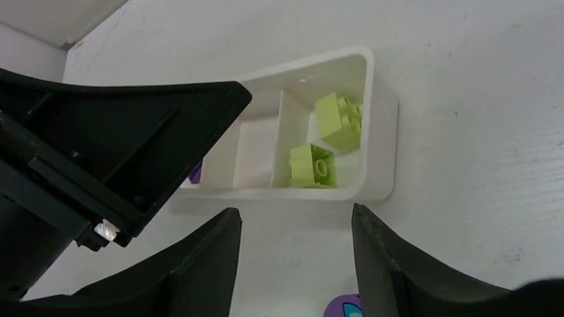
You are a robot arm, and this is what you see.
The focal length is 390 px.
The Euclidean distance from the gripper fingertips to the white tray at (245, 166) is 22.4 cm.
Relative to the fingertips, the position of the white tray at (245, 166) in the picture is higher.
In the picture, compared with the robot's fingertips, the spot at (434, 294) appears lower.
